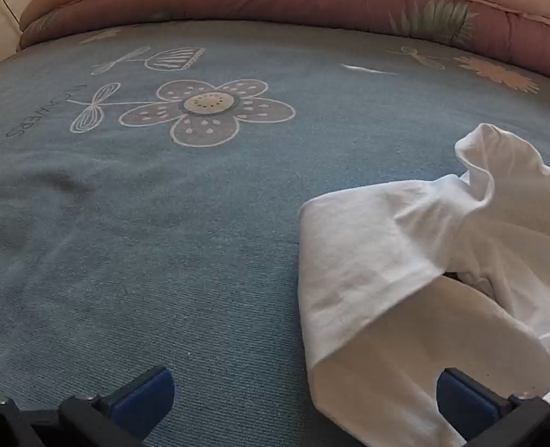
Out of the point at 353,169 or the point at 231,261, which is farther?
the point at 353,169

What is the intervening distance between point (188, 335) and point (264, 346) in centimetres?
3.4

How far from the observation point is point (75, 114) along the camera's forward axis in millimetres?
369

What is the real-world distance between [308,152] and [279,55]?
0.901 feet

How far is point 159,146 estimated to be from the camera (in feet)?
1.00

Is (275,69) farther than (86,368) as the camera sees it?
Yes

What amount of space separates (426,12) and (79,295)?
2.359ft

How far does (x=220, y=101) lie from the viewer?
0.37m

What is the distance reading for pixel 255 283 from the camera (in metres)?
0.19

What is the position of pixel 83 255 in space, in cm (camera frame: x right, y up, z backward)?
(-11.0, -1.6, -21.1)

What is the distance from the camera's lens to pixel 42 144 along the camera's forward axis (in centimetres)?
32.1

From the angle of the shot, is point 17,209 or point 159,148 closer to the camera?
point 17,209

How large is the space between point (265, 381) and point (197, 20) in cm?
78.5

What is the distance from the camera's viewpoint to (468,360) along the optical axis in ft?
0.46

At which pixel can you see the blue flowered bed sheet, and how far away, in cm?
(93,245), 21.7 cm

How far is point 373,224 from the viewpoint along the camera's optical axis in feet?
0.56

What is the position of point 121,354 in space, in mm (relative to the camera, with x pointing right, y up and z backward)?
(-69, -56, -161)

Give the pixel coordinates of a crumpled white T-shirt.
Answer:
[516,256]

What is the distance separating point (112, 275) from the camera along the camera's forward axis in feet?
0.66
